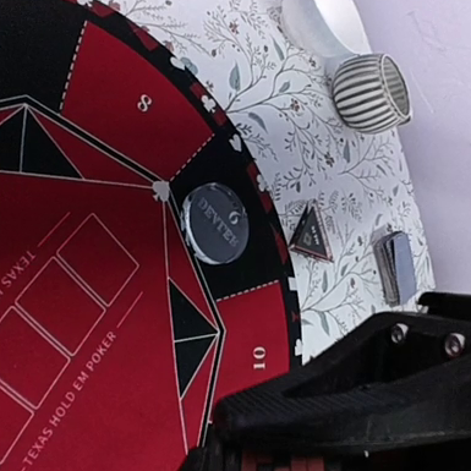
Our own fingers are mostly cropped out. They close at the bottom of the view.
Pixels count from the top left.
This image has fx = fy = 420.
left or right to line up w/ the ribbed grey cup at pixel (368, 85)? Reply in plain English. -> Measured against the claw, the ribbed grey cup at pixel (368, 85) lies right.
Estimate depth: the ribbed grey cup at pixel (368, 85). Give it in centimeters. Reply in plain English. -> From the viewpoint of this photo, the ribbed grey cup at pixel (368, 85) is 44.8cm away.
For the ribbed grey cup at pixel (368, 85), give the up-or-down offset from the gripper's boresight in the wrist image. Give it in centimeters. Reply in plain English. -> From the hand camera's perspective, the ribbed grey cup at pixel (368, 85) is offset from the gripper centerline by 6.7cm up.
